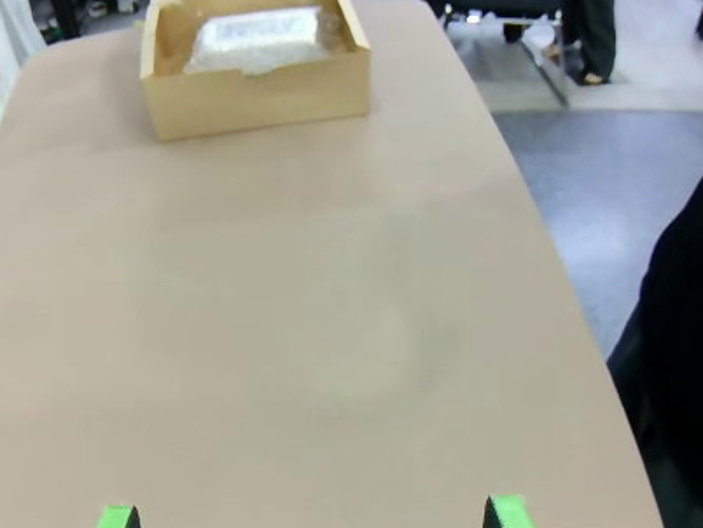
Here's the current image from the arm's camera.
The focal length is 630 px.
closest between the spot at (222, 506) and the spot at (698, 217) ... The spot at (222, 506)
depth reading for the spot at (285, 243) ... 589 millimeters
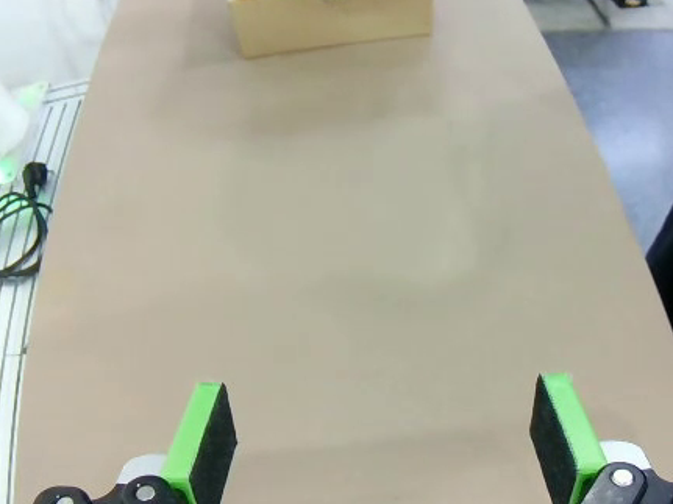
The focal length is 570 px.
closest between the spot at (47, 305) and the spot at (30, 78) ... The spot at (47, 305)
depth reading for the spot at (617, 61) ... 1902 millimeters
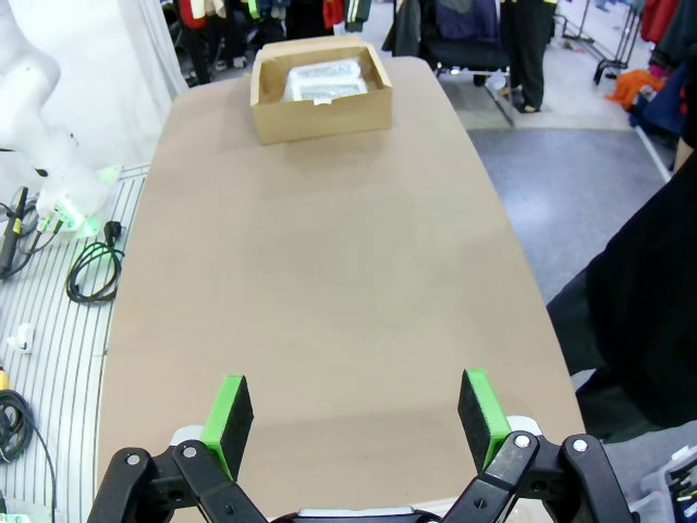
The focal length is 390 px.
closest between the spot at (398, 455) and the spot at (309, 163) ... The spot at (398, 455)
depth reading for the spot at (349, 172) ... 630 millimeters
